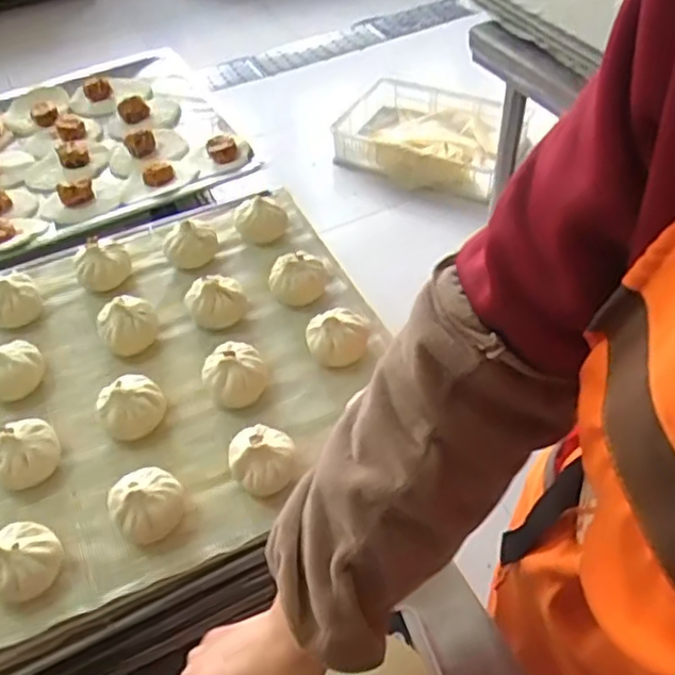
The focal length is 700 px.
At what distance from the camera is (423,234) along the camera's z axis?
2334mm

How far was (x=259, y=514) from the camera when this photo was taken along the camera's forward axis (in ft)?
1.791

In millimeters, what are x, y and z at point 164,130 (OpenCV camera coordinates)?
(-239, -286, 967)

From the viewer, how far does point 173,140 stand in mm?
953

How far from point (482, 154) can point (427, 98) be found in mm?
351

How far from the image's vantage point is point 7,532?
50.3 centimetres

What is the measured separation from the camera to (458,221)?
2347mm

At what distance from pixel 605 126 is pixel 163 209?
657 millimetres

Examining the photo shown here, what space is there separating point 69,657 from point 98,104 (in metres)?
0.770

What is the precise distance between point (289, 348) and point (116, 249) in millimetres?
209

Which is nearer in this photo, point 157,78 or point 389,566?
point 389,566

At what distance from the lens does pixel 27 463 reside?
542 millimetres

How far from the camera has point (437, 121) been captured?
7.365ft

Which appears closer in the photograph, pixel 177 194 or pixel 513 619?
pixel 513 619

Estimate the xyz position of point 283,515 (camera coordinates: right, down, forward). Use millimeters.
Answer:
(-33, 111, 434)

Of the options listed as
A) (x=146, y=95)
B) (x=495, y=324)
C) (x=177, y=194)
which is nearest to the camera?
(x=495, y=324)

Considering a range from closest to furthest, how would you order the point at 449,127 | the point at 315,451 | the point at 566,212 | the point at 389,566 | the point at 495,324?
the point at 566,212 < the point at 495,324 < the point at 389,566 < the point at 315,451 < the point at 449,127

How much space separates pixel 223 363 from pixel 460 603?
0.306 m

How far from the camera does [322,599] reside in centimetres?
39.4

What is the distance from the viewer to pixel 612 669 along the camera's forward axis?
41.7cm

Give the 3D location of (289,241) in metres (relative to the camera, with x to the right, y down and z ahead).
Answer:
(-0.052, -0.104, 0.752)

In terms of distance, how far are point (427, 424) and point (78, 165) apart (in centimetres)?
72.1

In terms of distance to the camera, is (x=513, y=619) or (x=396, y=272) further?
(x=396, y=272)
